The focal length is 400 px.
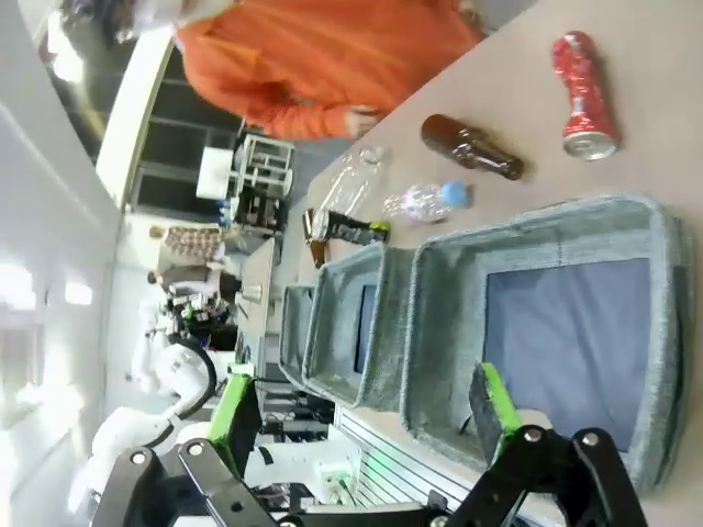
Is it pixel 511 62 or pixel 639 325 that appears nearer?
pixel 639 325

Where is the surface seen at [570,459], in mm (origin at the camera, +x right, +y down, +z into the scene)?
(57, 49, 85)

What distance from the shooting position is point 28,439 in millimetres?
2163

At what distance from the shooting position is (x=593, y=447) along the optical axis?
0.267 ft

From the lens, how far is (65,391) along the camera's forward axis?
3.12 meters

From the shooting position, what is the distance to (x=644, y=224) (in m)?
0.24

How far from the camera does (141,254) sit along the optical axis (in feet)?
17.01

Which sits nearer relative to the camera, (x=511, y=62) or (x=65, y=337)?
(x=511, y=62)

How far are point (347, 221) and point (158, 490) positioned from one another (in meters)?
0.61

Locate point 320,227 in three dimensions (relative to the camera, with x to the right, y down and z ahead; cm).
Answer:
(-5.4, -7.4, 67.0)

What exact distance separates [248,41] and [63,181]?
327.1cm

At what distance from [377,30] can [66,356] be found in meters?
4.08

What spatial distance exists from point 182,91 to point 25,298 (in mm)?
4403

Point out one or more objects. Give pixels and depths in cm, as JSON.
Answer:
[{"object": "red can", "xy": [583, 93], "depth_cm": 29.4}, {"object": "Can basket", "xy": [549, 213], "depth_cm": 27.7}]

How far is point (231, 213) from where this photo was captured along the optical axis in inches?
195.72

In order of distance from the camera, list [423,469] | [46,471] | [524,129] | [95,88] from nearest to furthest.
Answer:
[524,129] → [423,469] → [46,471] → [95,88]

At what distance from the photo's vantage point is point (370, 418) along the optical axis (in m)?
0.67

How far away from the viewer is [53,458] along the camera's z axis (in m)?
2.59
